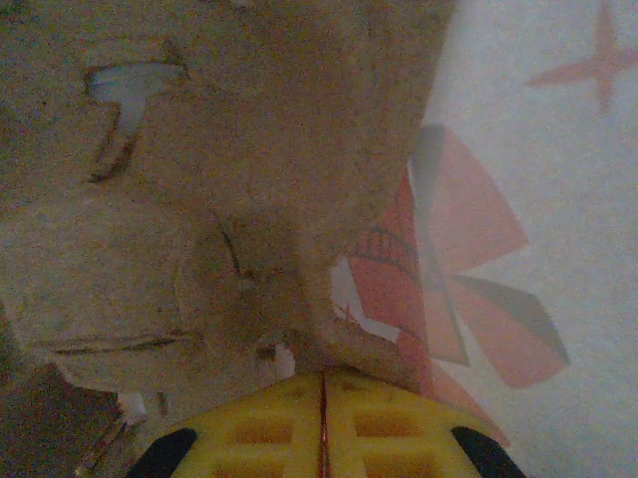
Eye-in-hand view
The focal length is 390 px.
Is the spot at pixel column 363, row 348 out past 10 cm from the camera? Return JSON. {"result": false}
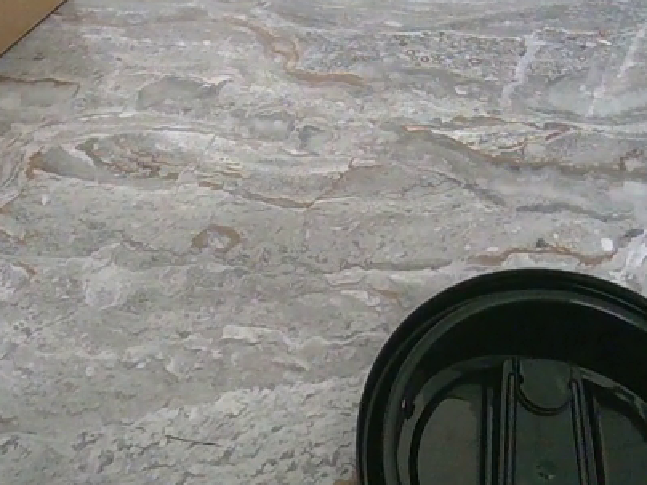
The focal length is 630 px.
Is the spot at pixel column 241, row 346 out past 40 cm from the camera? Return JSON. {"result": false}
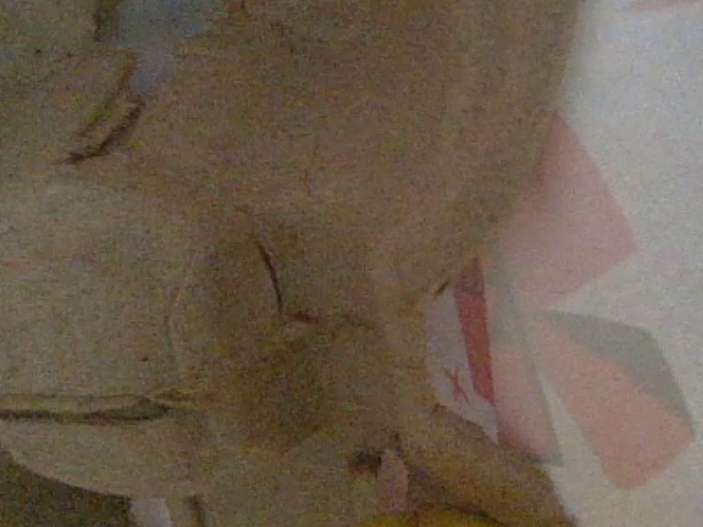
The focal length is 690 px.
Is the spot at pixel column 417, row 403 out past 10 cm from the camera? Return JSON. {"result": false}
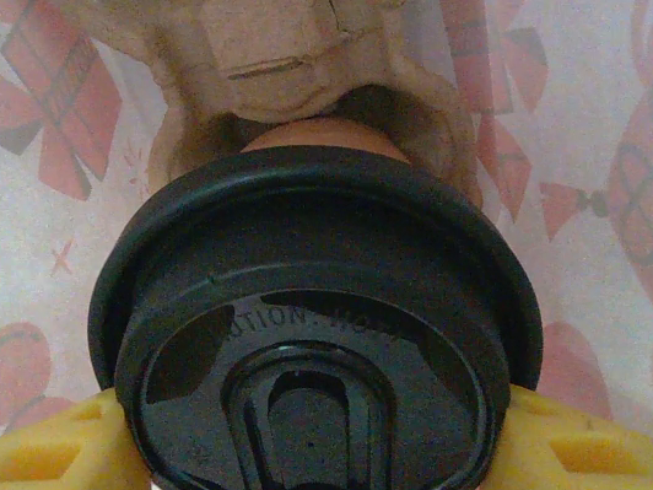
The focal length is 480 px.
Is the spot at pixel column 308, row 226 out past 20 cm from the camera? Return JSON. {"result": false}
